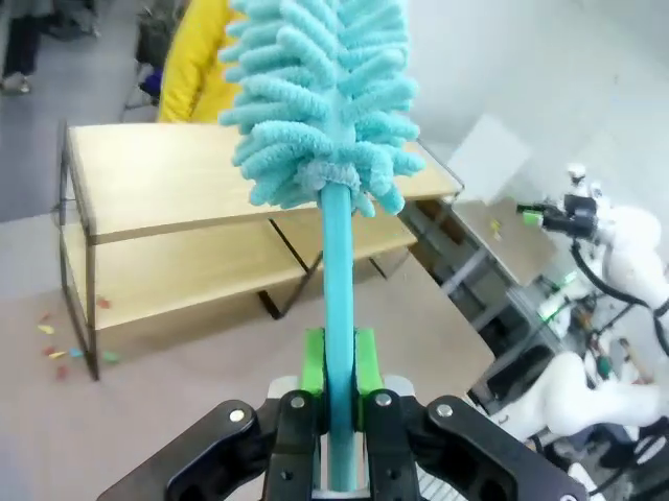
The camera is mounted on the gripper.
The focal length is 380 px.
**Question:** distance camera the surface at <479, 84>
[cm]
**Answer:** Somewhere near 315.4 cm.

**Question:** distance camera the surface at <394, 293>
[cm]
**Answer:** 108.3 cm, roughly.

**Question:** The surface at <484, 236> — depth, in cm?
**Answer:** 201.8 cm or so.

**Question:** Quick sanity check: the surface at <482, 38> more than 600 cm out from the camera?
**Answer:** No.

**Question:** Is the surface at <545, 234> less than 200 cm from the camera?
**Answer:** No.

